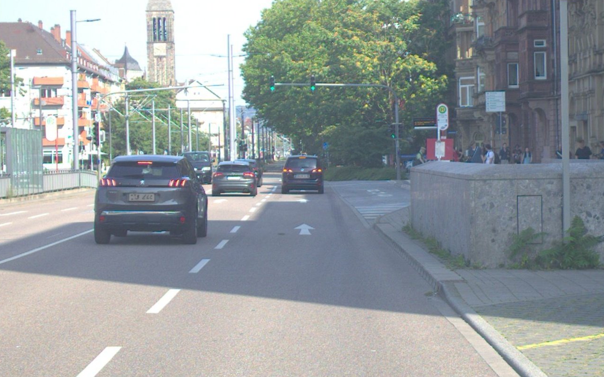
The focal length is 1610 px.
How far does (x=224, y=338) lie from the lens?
13.5 m

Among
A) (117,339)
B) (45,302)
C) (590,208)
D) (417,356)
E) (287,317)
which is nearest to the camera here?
(417,356)

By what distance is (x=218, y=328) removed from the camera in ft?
46.8

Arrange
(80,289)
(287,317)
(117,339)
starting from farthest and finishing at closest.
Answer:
(80,289) > (287,317) > (117,339)

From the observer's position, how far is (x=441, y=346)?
42.5ft

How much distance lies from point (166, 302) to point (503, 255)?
5282mm

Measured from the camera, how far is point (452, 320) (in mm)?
15299

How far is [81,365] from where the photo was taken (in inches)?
465

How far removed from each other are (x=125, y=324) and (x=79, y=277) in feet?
19.1

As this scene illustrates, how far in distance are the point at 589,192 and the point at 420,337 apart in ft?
24.4

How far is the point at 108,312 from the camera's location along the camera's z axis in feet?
52.2

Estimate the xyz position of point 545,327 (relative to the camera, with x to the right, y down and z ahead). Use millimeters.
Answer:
(2149, 1219, 14202)

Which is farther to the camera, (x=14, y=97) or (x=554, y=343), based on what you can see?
(x=14, y=97)

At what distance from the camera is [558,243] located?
20.5 meters

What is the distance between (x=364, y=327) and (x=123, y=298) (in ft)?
12.9

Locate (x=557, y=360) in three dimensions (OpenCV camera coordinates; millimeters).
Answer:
(1884, 1263, 11873)

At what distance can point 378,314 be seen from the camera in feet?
52.1

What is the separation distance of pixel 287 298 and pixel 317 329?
3176 millimetres

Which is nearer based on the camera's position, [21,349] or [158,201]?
[21,349]

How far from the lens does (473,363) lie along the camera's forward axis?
39.3 feet

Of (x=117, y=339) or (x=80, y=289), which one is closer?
(x=117, y=339)

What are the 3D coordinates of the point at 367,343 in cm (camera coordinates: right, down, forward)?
(54, 127, 1327)

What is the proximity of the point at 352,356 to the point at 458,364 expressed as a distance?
0.92m
